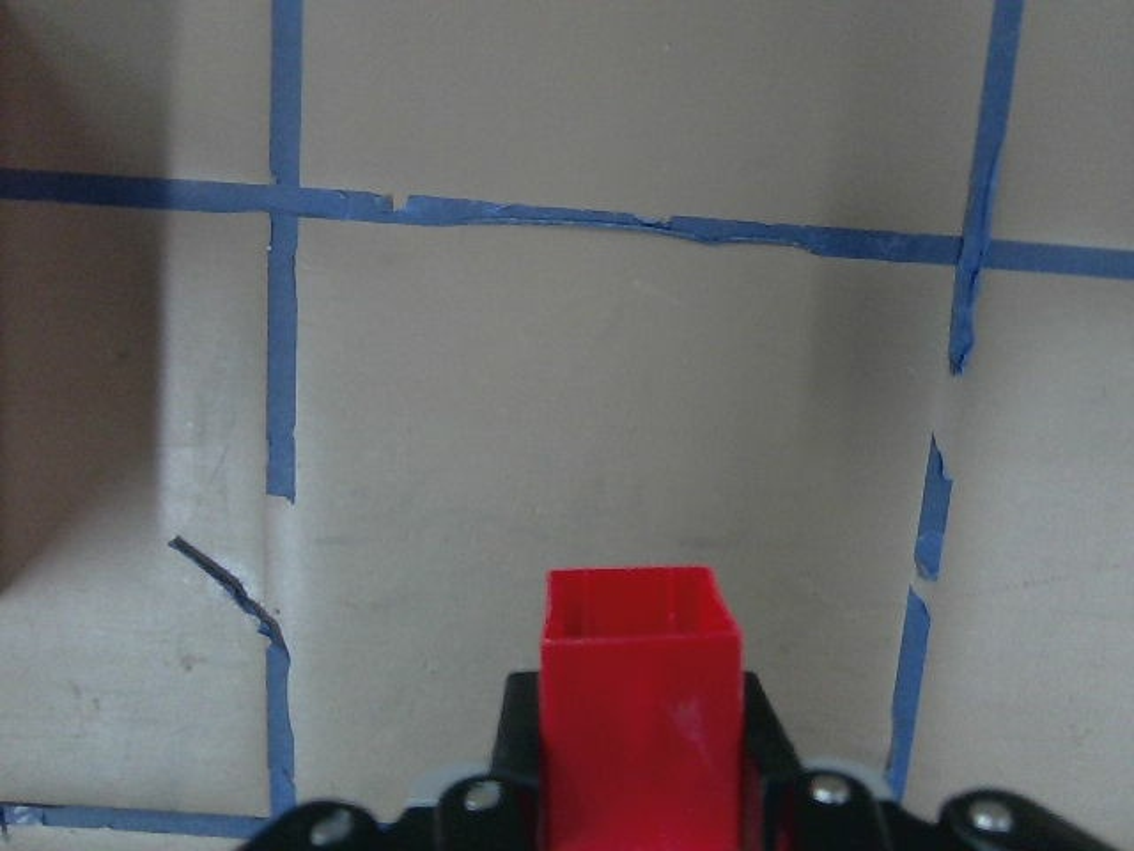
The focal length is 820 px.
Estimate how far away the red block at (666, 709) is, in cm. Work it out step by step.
Actual size ≈ 3.1 cm
Opposite edges: (541, 709), (741, 709)
Apparent size = 741 − 541 = 200 px
Distance = focal length × actual size / apparent size = 820 × 3.1 / 200 = 12.7 cm
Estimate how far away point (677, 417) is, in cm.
29.3
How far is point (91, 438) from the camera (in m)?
0.29
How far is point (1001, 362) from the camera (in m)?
0.29
